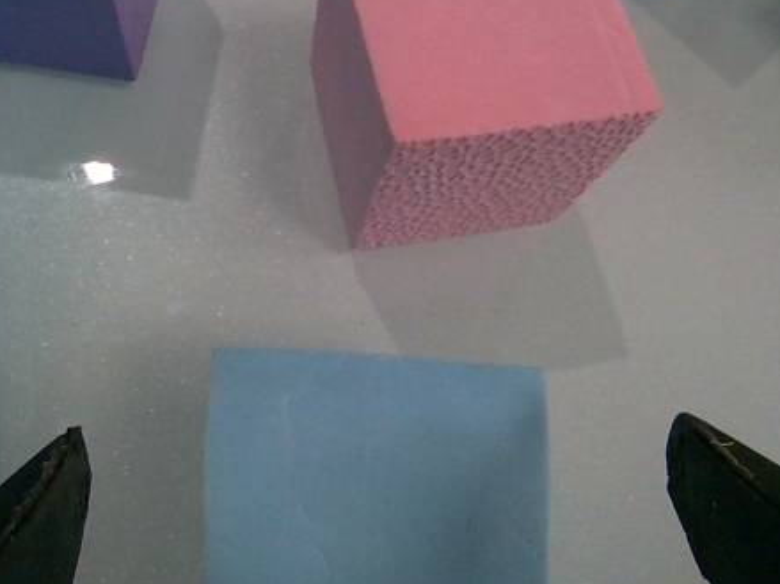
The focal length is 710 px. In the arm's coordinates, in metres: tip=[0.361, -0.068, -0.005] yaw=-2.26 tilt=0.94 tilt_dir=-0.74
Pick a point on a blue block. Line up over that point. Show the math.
Blue block: pixel (374, 520)
Spot straight below the gripper: (341, 439)
Gap right in the image ≈ 0.005 m
Gap up in the image ≈ -0.013 m
Image right, in the arm's axes = (cos(yaw), sin(yaw)) = (cos(-2.26), sin(-2.26)) = (-0.636, -0.772)
Image up, in the arm's axes = (-sin(yaw), cos(yaw)) = (0.772, -0.636)
Move = gap right * image right + gap up * image up = 0.005 * (-0.636, -0.772) + (-0.013) * (0.772, -0.636) = (-0.013, 0.004) m
New position = tip + move = (0.361, -0.068) + (-0.013, 0.004) = (0.348, -0.064) m
Distance to move = sqrt((-0.013)^2 + 0.004^2) = 0.014 m
Lined up before the move (within 0.02 m)? 0.014 < 0.02, so yes
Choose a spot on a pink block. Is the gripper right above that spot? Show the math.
Pink block: pixel (482, 50)
Spot straight below the gripper: (341, 439)
Gap right in the image ≈ 0.029 m
Gap up in the image ≈ 0.078 m
Image right, in the arm's axes = (cos(yaw), sin(yaw)) = (cos(-2.26), sin(-2.26)) = (-0.636, -0.772)
Image up, in the arm's axes = (-sin(yaw), cos(yaw)) = (0.772, -0.636)
Move = gap right * image right + gap up * image up = 0.029 * (-0.636, -0.772) + 0.078 * (0.772, -0.636) = (0.042, -0.072) m
New position = tip + move = (0.361, -0.068) + (0.042, -0.072) = (0.403, -0.140) m
Distance to move = sqrt(0.042^2 + (-0.072)^2) = 0.083 m
Lined up (within 0.02 m)? 0.083 >= 0.02, so no
